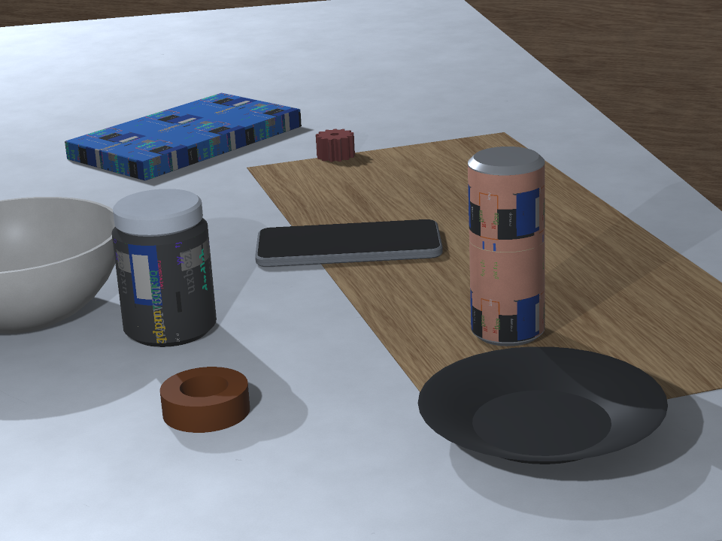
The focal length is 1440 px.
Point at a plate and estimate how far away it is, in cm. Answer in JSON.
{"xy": [542, 404], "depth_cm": 92.8}
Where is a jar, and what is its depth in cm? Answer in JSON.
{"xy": [163, 267], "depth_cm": 102.0}
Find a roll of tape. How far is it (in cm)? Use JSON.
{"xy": [204, 399], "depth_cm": 92.7}
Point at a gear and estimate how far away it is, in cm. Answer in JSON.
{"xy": [335, 145], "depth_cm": 143.3}
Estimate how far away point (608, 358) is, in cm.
95.1
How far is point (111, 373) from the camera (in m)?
1.013
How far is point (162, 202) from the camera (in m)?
1.037
